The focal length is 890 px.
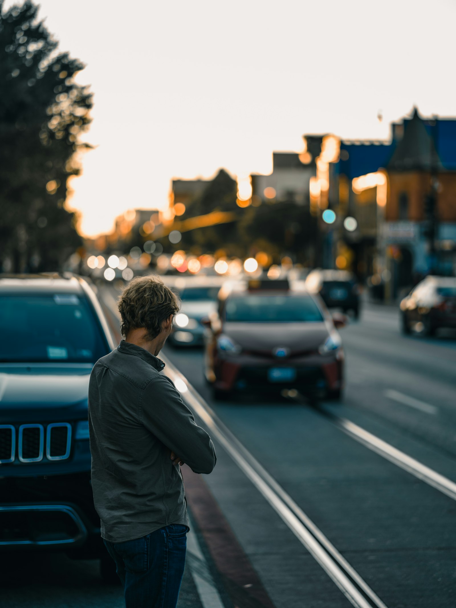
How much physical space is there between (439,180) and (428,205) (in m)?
20.6

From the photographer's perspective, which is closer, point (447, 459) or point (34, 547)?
point (34, 547)

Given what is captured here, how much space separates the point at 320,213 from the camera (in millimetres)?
69438

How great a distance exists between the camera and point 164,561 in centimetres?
293

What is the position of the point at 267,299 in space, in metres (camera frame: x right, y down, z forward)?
(0.59, -0.07, 13.23)

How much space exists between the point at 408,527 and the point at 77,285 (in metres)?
2.87

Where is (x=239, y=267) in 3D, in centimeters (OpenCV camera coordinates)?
(98, -319, 7731)

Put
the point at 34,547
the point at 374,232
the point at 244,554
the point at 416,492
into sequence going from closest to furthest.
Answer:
1. the point at 34,547
2. the point at 244,554
3. the point at 416,492
4. the point at 374,232

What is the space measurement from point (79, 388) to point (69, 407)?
0.27 meters

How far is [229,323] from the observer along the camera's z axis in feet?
40.9

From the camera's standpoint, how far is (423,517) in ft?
20.9

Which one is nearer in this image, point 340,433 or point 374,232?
point 340,433

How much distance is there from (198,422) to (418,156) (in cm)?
4382

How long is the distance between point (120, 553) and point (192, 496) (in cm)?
406

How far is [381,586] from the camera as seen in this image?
5004 millimetres

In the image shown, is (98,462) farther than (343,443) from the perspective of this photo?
No

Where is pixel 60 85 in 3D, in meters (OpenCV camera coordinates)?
(-3.63, -4.73, 19.30)

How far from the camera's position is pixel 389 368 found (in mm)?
16094

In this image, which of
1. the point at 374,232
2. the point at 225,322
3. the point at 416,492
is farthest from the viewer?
the point at 374,232

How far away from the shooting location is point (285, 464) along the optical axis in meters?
8.16

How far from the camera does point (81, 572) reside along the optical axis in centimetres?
514

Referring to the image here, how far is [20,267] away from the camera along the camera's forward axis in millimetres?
35000

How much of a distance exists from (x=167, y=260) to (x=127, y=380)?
242 feet
